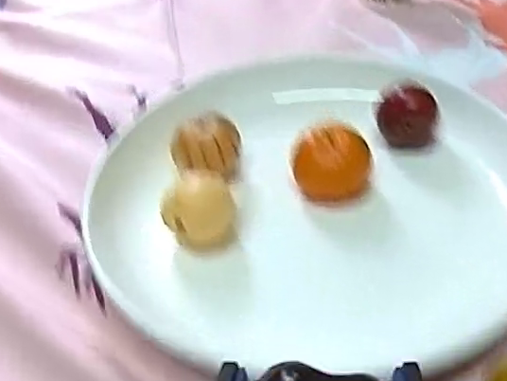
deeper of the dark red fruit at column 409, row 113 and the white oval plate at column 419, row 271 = dark red fruit
